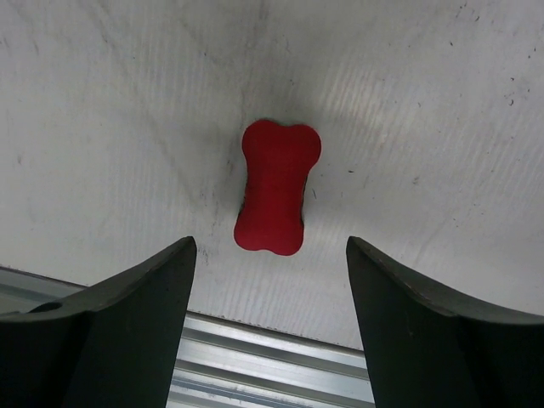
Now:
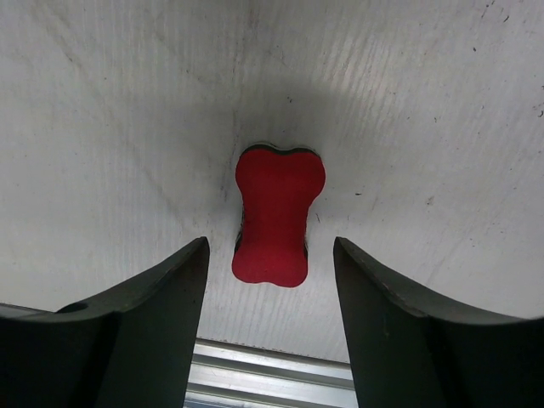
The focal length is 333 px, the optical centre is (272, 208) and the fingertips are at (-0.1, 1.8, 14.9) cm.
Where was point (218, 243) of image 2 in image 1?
[221, 215]
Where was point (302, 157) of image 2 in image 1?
[301, 129]
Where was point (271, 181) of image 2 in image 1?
[273, 149]
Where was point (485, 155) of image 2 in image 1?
[464, 139]
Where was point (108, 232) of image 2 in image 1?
[121, 201]
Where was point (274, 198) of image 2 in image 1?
[275, 165]
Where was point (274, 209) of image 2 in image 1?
[274, 176]
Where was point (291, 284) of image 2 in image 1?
[288, 252]
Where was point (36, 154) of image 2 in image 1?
[66, 124]
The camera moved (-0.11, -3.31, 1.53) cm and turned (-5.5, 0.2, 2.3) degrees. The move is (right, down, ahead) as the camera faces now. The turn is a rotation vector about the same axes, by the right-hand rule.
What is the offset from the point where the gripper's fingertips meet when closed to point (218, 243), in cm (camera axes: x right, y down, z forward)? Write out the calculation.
Match in image 1: (221, 215)
Lens distortion: small
Without the rotation = (221, 215) rotated by (5.5, -0.2, -2.3) degrees = (219, 185)
Parallax in y = 185 - 243 = -58 px
Pixels from centre = 185 - 208 = -23 px
Depth = (focal length * move down - pixels from centre * move ahead) / parallax = (333 * (-3.31) - (-23) * 1.53) / (-58) = (-1102.23 - (-35.19)) / (-58) = -1067.04 / (-58) = 18.4 cm
Right of the camera = (x - centre x) * depth / focal length = (218 - 272) * 18.4 / 333 = -3.0 cm
Down from the camera = (y - centre y) * depth / focal length = (243 - 208) * 18.4 / 333 = 1.9 cm
From the fingertips = (right, down, depth) - fingertips = (-3.0, 1.9, 18.4) - (-0.1, 1.8, 14.9) = (-2.9, 0.1, 3.5) cm
Between the fingers? no
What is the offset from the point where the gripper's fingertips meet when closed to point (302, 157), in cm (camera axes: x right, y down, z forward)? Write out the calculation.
Match in image 1: (301, 129)
Lens distortion: small
Without the rotation = (301, 129) rotated by (5.5, -0.2, -2.3) degrees = (297, 93)
Parallax in y = 93 - 157 = -64 px
Pixels from centre = 93 - 208 = -115 px
Depth = (focal length * move down - pixels from centre * move ahead) / parallax = (333 * (-3.31) - (-115) * 1.53) / (-64) = (-1102.23 - (-175.95)) / (-64) = -926.28 / (-64) = 14.5 cm
Right of the camera = (x - centre x) * depth / focal length = (302 - 272) * 14.5 / 333 = 1.3 cm
Down from the camera = (y - centre y) * depth / focal length = (157 - 208) * 14.5 / 333 = -2.2 cm
From the fingertips = (right, down, depth) - fingertips = (1.3, -2.2, 14.5) - (-0.1, 1.8, 14.9) = (1.4, -4.0, -0.4) cm
Between the fingers? no
